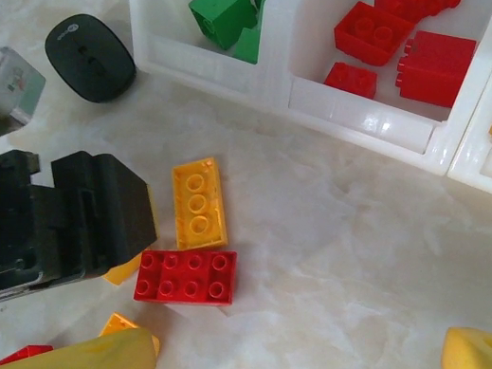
> In the gripper's camera frame: up or down to point at the red lego at <369, 33>? Tell me briefly.
It's up.
> In the wrist camera, up or down from the end effector centerline, how far is the black mouse? A rough figure will do. Tell me briefly.
50 mm up.
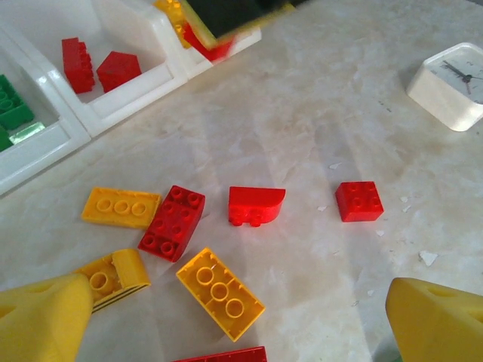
> In the wrist camera, up or down from the end effector centerline, how far is the green studded plastic brick at <16, 113>? A rough figure will do. Tell me briefly.
3 mm up.
